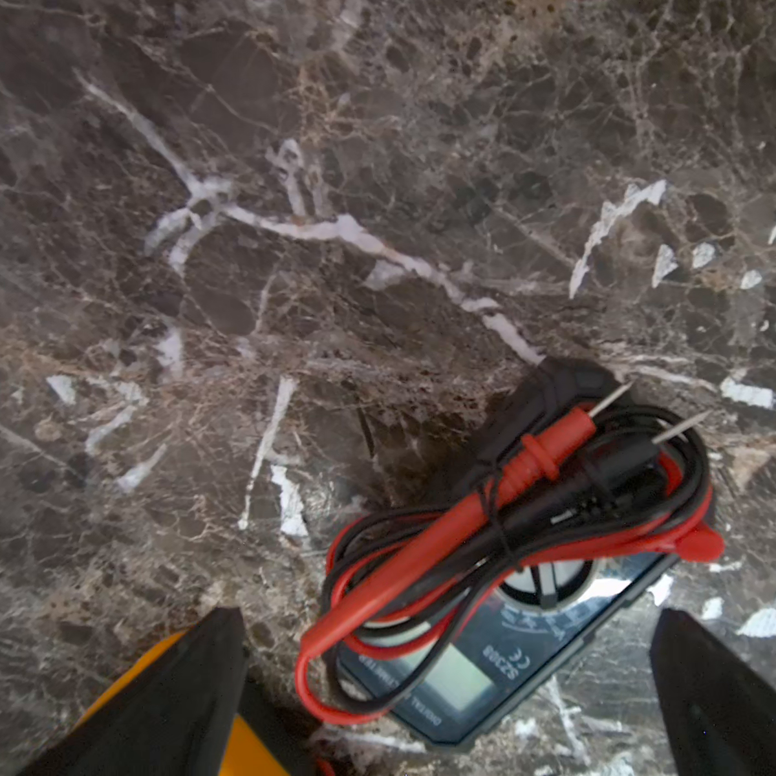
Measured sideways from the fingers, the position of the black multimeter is three centimetres right.
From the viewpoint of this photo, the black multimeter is thirteen centimetres away.
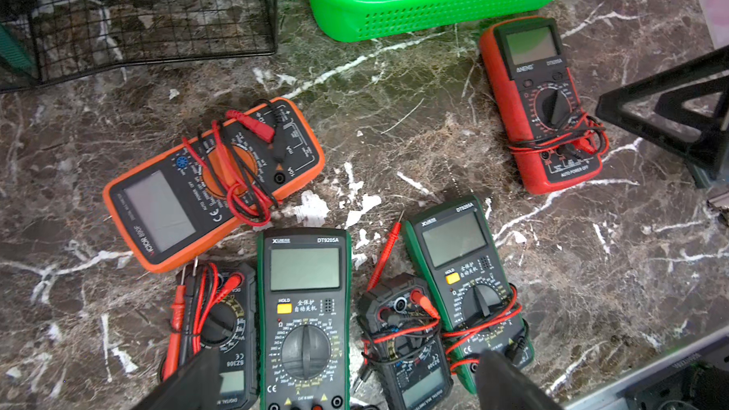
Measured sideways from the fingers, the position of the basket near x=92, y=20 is twenty-four centimetres left.
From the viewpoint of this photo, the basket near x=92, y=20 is twenty-six centimetres away.
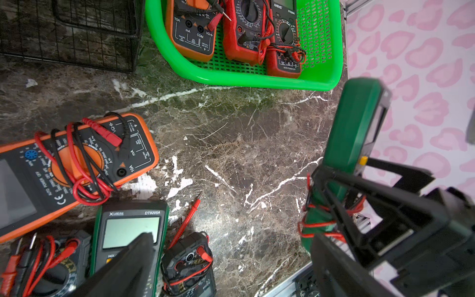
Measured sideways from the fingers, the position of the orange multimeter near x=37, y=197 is twenty centimetres left.
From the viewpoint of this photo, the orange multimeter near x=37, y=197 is seventeen centimetres away.
